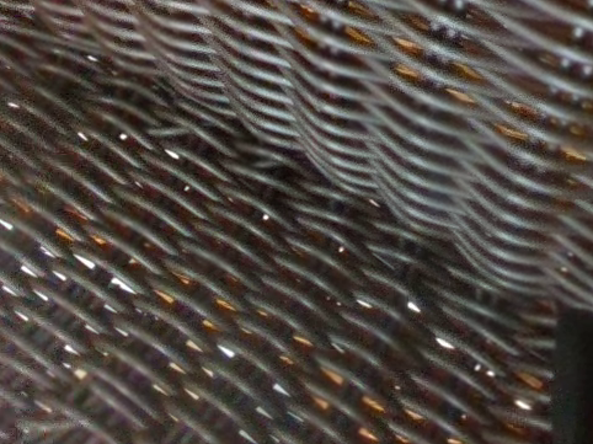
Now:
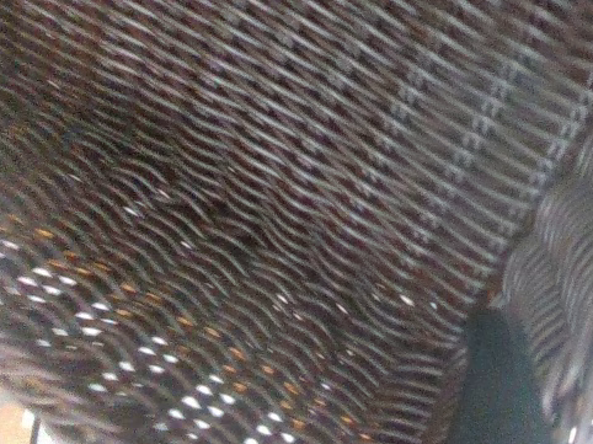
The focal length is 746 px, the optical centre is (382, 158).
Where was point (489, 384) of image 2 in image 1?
on the gripper
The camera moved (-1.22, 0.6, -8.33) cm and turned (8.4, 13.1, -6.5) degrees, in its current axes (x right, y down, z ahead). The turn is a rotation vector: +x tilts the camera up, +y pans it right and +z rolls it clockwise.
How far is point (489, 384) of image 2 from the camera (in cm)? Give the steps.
Same point in image 1: it moves with the camera, so can't triangulate
Estimated depth: about 9.8 cm
